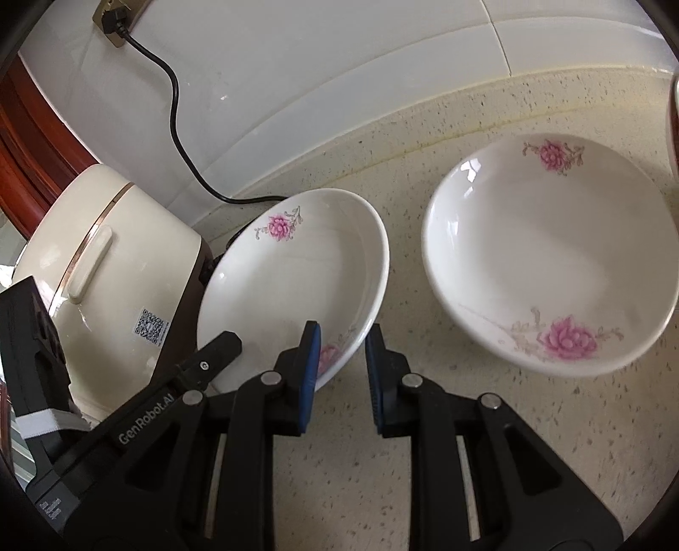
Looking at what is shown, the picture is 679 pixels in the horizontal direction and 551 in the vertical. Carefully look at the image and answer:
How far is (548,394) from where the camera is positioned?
0.289 feet

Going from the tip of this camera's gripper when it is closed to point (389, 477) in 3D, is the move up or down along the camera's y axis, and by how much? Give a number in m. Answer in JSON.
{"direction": "down", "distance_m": 0.077}

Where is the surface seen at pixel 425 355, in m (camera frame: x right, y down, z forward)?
(0.045, 0.050, 0.137)

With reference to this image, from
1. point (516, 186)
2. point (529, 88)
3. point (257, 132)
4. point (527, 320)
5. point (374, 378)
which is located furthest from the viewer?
point (257, 132)

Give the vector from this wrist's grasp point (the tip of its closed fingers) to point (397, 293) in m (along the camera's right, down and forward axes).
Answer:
(0.032, -0.020, 0.039)

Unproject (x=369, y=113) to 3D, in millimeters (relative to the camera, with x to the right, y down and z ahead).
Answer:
(32, -207, 306)

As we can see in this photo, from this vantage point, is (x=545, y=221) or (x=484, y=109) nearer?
(x=545, y=221)

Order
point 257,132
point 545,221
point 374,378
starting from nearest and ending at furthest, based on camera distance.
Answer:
point 374,378 → point 545,221 → point 257,132

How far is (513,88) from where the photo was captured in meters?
0.213

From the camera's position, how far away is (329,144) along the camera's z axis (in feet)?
1.116

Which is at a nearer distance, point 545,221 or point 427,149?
point 545,221

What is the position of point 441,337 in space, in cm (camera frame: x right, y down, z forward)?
(5.4, 4.0, 13.8)

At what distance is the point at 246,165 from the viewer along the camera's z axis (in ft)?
1.321

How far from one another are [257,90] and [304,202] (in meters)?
0.246

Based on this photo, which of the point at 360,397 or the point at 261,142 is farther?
the point at 261,142

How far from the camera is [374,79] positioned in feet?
0.877

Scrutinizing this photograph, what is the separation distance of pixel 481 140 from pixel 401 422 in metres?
0.240

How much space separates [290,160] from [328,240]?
266 millimetres

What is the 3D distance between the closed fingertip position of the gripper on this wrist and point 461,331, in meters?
0.064

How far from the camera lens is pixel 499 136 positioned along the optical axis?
0.626 feet

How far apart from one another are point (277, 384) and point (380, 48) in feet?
1.127

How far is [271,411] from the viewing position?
0.067 meters

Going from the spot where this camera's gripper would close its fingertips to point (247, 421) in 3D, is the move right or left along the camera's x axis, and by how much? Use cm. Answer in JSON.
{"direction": "left", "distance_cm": 2.7}

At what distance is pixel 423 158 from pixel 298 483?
287 mm

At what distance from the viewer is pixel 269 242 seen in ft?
0.648

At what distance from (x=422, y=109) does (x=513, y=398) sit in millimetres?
322

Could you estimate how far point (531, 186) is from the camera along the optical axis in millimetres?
148
